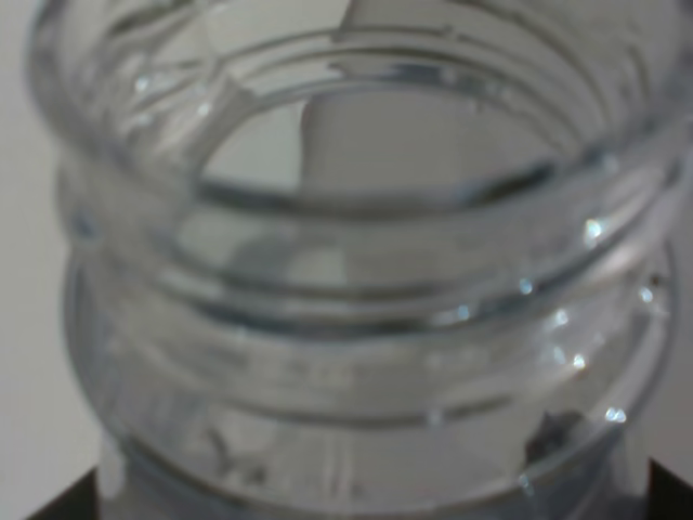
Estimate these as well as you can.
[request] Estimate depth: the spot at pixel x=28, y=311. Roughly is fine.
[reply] 10 inches
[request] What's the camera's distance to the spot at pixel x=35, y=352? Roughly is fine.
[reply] 10 inches
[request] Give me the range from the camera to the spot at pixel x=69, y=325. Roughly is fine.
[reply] 10 inches
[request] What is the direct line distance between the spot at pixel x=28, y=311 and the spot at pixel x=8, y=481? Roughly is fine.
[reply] 3 inches
